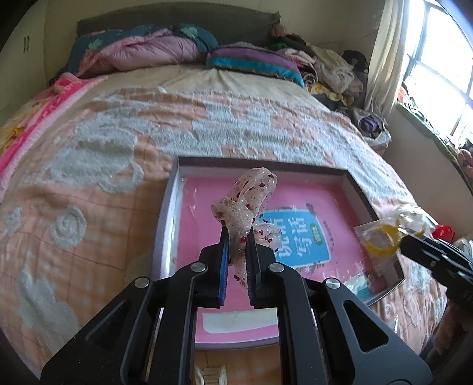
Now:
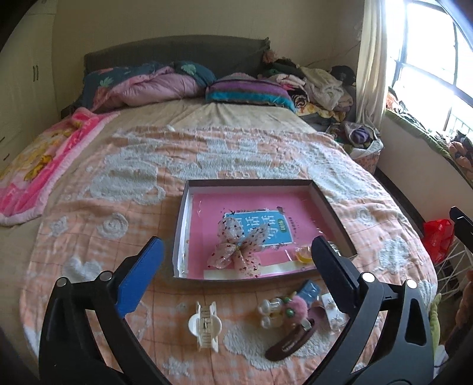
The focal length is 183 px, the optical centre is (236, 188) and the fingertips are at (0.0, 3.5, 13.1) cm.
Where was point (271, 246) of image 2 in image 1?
[304, 268]
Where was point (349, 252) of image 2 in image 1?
[395, 276]
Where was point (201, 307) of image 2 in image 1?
[203, 378]
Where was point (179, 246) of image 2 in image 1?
[161, 269]
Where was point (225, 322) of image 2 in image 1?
out of view
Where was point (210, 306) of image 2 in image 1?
[218, 376]
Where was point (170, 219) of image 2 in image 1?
[147, 218]
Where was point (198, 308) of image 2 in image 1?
[200, 381]
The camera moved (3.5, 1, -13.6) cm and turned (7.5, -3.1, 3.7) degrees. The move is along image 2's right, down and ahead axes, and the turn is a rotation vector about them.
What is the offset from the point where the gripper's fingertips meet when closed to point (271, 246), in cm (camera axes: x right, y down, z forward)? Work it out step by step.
Same point in image 1: (304, 268)
Lens distortion: too large to triangulate
Depth by eye ≈ 31.1 cm
Right of the camera ≈ 6.4 cm
Down from the camera ≈ 10.3 cm
From the fingertips = (right, down, depth) − fingertips = (6.4, 10.3, 31.1) − (0.0, 3.5, 13.1) = (6.4, 6.8, 18.0) cm
Between the fingers? no
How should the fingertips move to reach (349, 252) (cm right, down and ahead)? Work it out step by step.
Same point in image 1: (395, 276)
Lens distortion: too large to triangulate
Depth by eye ≈ 27.0 cm
Right of the camera ≈ 20.7 cm
Down from the camera ≈ 11.6 cm
From the fingertips = (right, down, depth) − fingertips = (20.7, 11.6, 27.0) − (0.0, 3.5, 13.1) = (20.7, 8.1, 13.9) cm
Between the fingers? no
